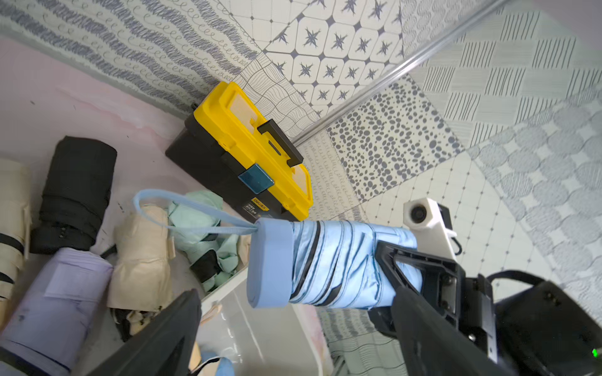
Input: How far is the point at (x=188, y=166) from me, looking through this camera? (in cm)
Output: 48.4 centimeters
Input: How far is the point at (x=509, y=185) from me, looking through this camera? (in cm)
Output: 55.7 centimeters
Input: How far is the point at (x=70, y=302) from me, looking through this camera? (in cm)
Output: 22.8 centimeters
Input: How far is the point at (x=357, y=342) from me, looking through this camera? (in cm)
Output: 68.3 centimeters
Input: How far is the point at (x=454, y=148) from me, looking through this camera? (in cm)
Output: 63.5 centimeters
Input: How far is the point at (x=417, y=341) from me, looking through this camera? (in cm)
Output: 8.3 centimeters
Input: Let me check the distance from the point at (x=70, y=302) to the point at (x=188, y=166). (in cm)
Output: 30.0 centimeters
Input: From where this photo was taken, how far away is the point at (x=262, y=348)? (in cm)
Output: 39.3 centimeters
